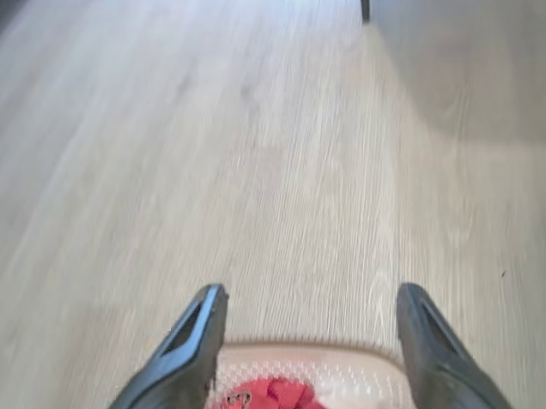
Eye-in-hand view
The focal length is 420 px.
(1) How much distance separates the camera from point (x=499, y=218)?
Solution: 56 cm
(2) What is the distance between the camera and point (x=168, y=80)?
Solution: 105 cm
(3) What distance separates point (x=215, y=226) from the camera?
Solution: 72 cm
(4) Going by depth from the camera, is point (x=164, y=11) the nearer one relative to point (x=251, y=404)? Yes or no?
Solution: No
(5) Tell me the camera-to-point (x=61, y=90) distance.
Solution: 120 cm
